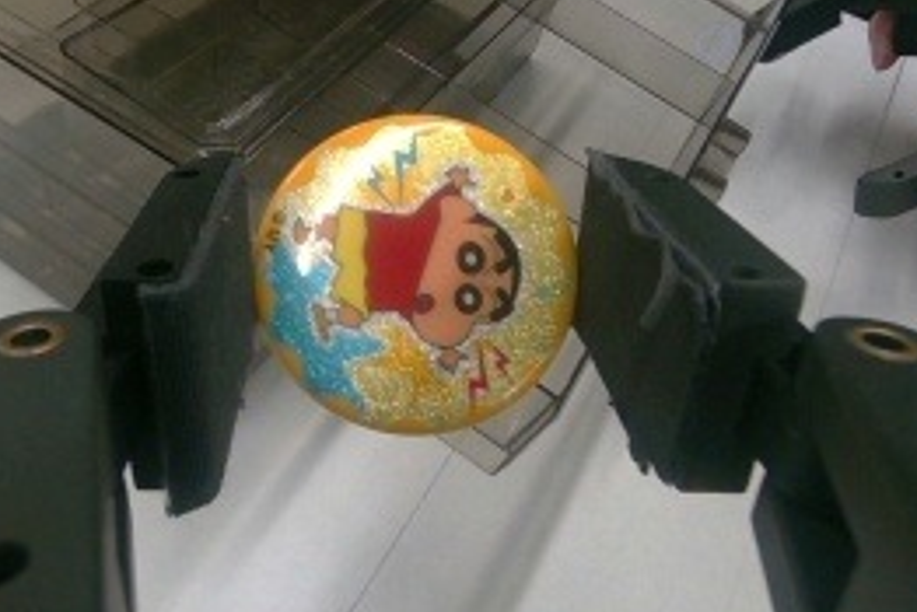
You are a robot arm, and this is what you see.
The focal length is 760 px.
From the viewpoint of this photo, the round badge located at [418, 243] is 91 millimeters away.
The estimated width of the round badge located at [418, 243] is 39 millimeters.
